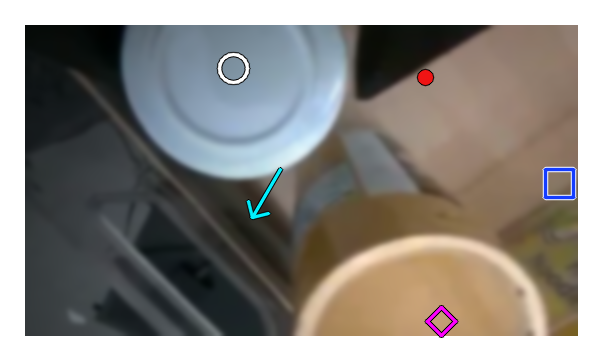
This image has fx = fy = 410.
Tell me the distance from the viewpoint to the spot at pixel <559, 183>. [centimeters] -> Around 21.1 cm.
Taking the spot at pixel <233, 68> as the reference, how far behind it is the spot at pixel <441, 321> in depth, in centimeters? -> Around 2.0 cm.
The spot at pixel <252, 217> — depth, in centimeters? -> Around 21.4 cm.
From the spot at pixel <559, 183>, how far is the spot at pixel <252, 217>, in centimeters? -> Around 15.8 cm.
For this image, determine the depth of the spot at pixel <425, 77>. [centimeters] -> Around 19.3 cm.
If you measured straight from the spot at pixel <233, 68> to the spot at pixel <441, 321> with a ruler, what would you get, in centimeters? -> Around 7.8 cm.
